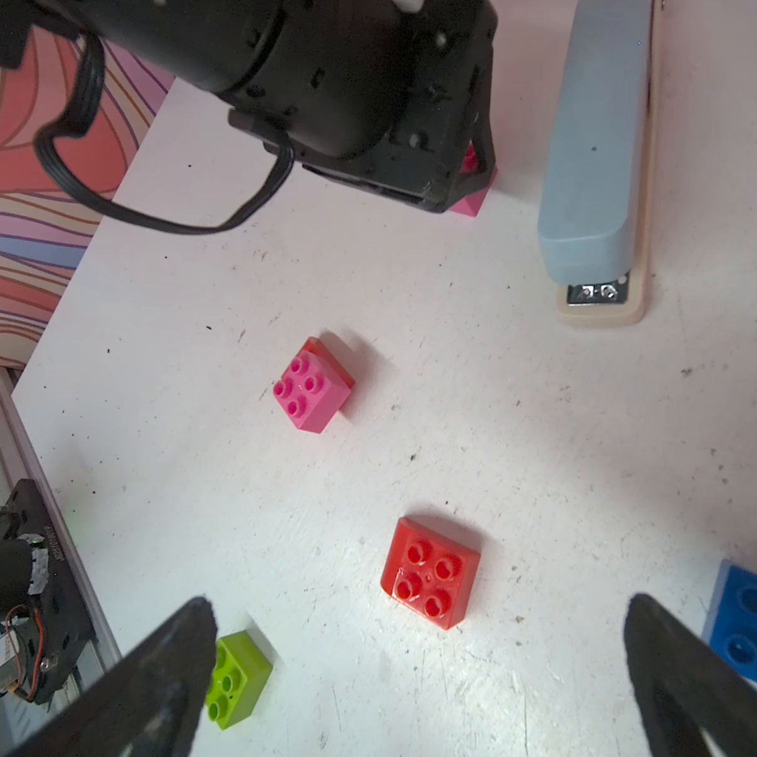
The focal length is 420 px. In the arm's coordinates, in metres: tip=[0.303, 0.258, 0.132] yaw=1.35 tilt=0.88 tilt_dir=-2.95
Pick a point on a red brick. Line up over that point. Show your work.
Red brick: pixel (431, 573)
Going straight down, the gripper lands at: (539, 574)
Offset right in the image ≈ -0.048 m
Offset up in the image ≈ -0.001 m
Image right, in the arm's axes = (cos(yaw), sin(yaw)) = (cos(1.35), sin(1.35)) = (0.219, 0.976)
Image up, in the arm's axes = (-sin(yaw), cos(yaw)) = (-0.976, 0.219)
Move = offset right × image right + offset up × image up = -0.048 × (0.219, 0.976) + (-0.001) × (-0.976, 0.219) = (-0.010, -0.047) m
Target = tip + move = (0.303, 0.258) + (-0.010, -0.047) = (0.293, 0.211) m
Length of the move = √((-0.010)² + (-0.047)²) = 0.048 m
Already lined up (within 0.02 m)? 0.048 ≥ 0.02, so no
